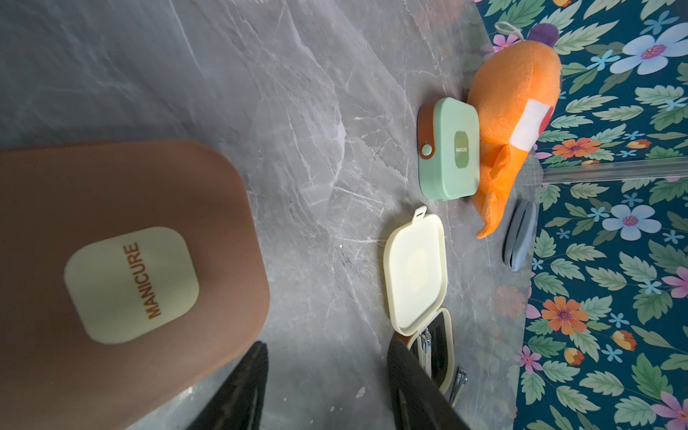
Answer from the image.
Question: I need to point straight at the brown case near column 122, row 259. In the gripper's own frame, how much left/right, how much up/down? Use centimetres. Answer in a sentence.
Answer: The sideways and vertical offset from the gripper's axis to the brown case near column 122, row 259 is 8.5 cm to the left and 3.0 cm up.

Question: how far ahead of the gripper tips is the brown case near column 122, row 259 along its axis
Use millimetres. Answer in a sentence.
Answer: Along the gripper's pointing direction, the brown case near column 122, row 259 lies ahead of the fingertips by 17 mm.

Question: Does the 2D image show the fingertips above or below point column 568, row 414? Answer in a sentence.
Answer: In the 2D image, the fingertips are above point column 568, row 414.

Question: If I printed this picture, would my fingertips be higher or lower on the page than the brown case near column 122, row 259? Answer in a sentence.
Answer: In the picture, the fingertips appear lower than the brown case near column 122, row 259.

